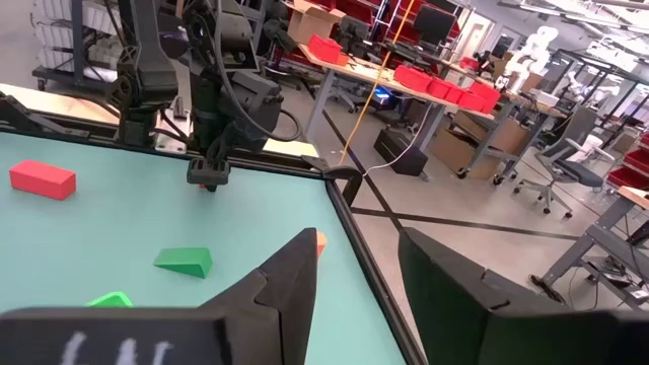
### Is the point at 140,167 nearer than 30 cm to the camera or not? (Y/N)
N

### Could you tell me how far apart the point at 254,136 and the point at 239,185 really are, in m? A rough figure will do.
The distance is about 0.16 m.

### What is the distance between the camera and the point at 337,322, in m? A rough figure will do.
About 0.41 m from the camera.

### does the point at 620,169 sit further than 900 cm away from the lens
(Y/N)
N

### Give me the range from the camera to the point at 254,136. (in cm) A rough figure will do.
The depth is 44 cm.

